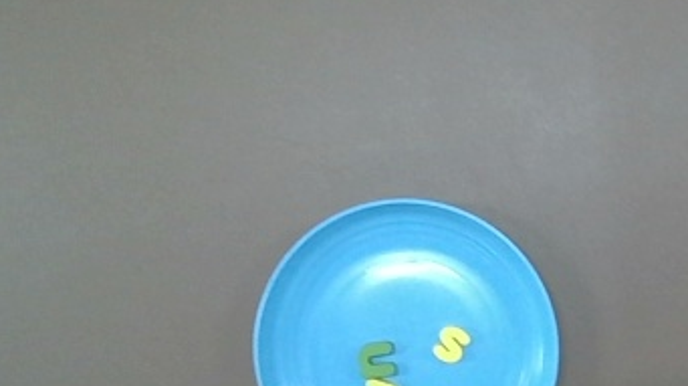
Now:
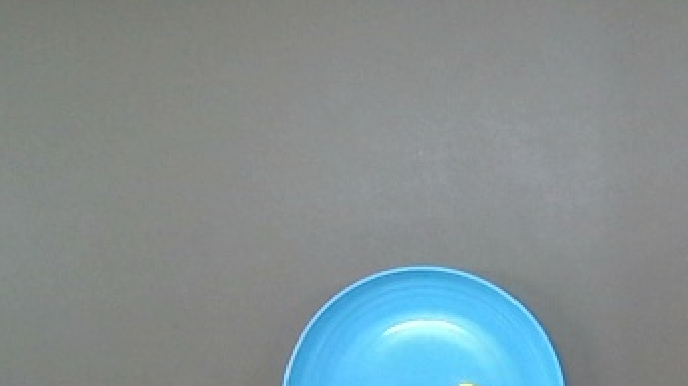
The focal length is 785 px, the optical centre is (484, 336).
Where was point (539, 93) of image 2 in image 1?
[527, 10]
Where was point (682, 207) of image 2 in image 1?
[683, 133]
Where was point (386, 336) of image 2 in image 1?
[365, 277]
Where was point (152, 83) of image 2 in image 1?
[106, 4]
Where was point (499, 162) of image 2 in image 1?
[484, 87]
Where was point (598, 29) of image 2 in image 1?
out of view
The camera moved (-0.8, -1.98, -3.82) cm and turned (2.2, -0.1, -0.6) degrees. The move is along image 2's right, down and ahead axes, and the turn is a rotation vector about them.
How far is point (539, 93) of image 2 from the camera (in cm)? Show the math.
Match in image 1: (527, 10)
Lens distortion: small
With the camera's turn undone = (527, 10) rotated by (-2.2, 0.1, 0.6) degrees = (531, 45)
Disparity in y = 45 − 93 = -48 px
Pixels from centre = 45 − 336 = -291 px
Depth = (focal length × move down − pixels from centre × move ahead) ÷ disparity = (785 × (-1.98) − (-291) × (-3.82)) ÷ (-48) = (-1554.3 − 1111.62) ÷ (-48) = -2665.92 ÷ (-48) = 55.5 cm
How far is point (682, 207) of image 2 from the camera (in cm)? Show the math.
Match in image 1: (683, 133)
Lens distortion: small
With the camera's turn undone = (683, 133) rotated by (-2.2, 0.1, 0.6) degrees = (685, 167)
Disparity in y = 167 − 207 = -40 px
Pixels from centre = 167 − 336 = -169 px
Depth = (focal length × move down − pixels from centre × move ahead) ÷ disparity = (785 × (-1.98) − (-169) × (-3.82)) ÷ (-40) = (-1554.3 − 645.58) ÷ (-40) = -2199.88 ÷ (-40) = 55.0 cm
